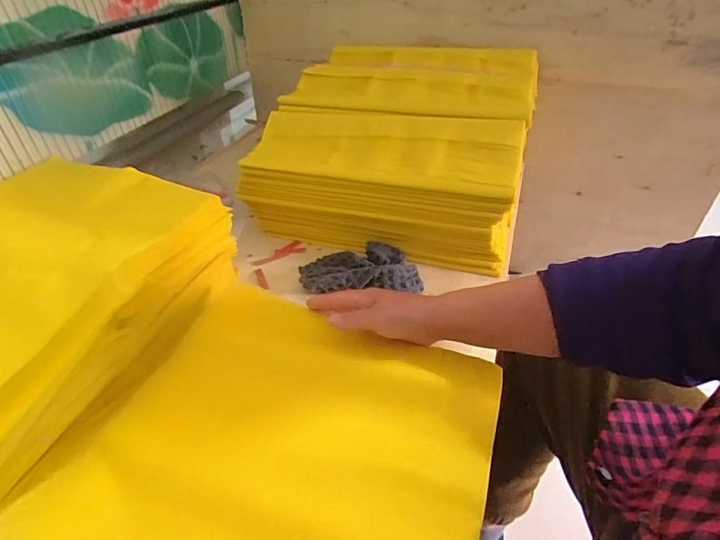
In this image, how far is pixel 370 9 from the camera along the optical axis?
0.853m

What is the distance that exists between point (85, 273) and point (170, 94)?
0.527 metres

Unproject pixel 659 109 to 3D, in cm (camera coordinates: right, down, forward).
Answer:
(55.4, -29.7, 78.2)

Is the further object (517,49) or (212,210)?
(517,49)

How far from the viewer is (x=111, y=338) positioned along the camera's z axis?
409mm

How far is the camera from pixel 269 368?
429mm

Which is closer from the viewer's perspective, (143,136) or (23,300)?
(23,300)

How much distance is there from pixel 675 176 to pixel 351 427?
33.07 inches

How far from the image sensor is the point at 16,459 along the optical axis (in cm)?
33.6

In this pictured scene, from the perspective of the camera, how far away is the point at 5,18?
50.8 centimetres

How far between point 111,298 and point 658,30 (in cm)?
92.1

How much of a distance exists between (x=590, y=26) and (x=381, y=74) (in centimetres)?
39.0

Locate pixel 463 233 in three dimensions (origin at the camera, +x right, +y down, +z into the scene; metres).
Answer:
(0.134, -0.047, 0.548)

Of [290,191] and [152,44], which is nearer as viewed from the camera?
[290,191]

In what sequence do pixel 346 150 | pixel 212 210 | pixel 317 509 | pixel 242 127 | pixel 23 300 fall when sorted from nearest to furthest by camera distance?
pixel 317 509
pixel 23 300
pixel 212 210
pixel 346 150
pixel 242 127

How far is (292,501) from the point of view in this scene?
33.2 cm

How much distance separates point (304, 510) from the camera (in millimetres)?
326

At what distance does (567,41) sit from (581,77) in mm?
70

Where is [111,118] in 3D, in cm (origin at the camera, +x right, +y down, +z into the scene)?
(-40.0, -24.4, 68.1)

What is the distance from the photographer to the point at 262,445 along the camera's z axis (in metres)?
0.368

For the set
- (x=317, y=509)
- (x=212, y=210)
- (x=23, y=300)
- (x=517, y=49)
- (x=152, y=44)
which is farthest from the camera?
(x=517, y=49)

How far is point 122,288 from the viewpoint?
1.311 ft

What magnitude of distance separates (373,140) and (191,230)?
263mm
